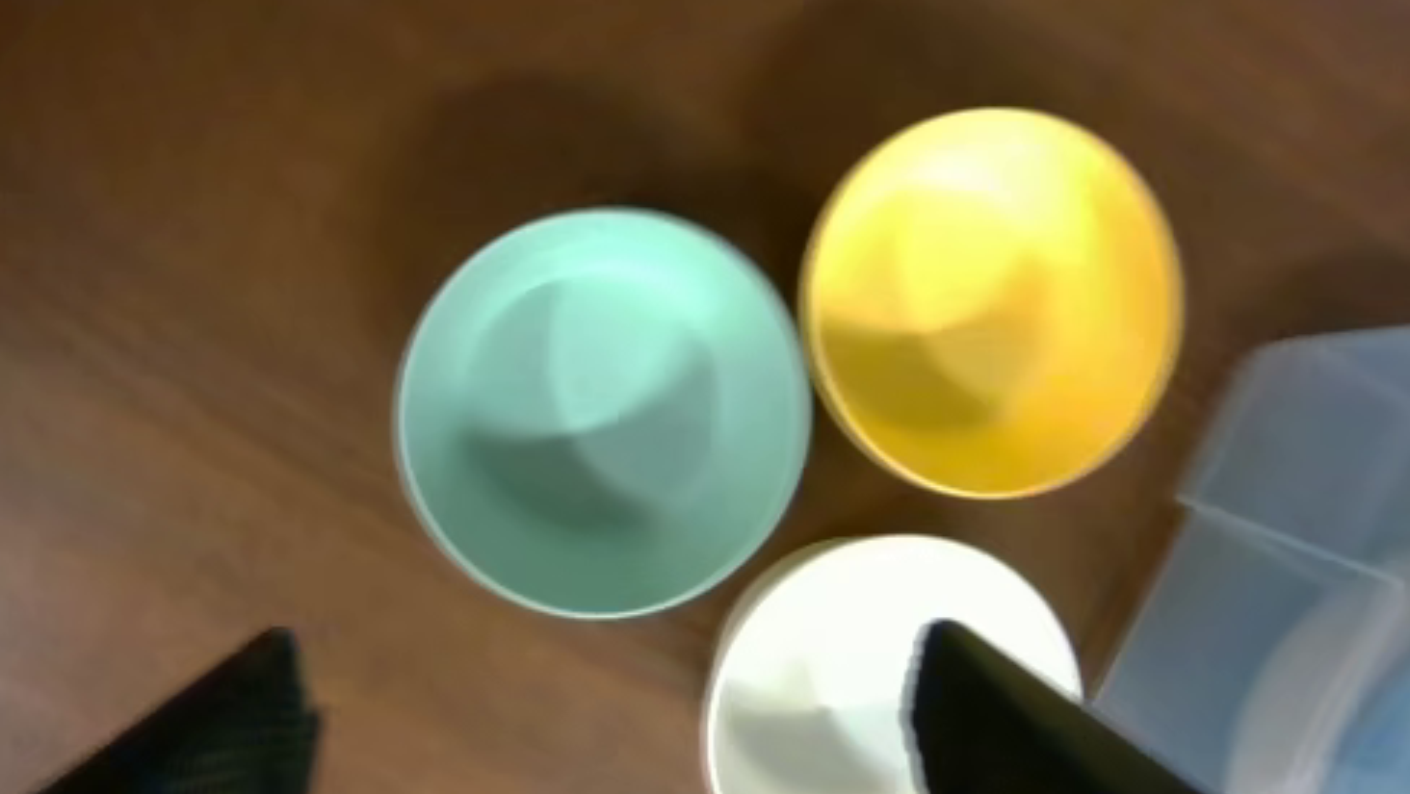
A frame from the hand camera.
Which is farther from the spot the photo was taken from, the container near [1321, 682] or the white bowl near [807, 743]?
The white bowl
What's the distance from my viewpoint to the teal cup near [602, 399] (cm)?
About 31.9 centimetres
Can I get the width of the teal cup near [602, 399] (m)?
About 0.122 metres
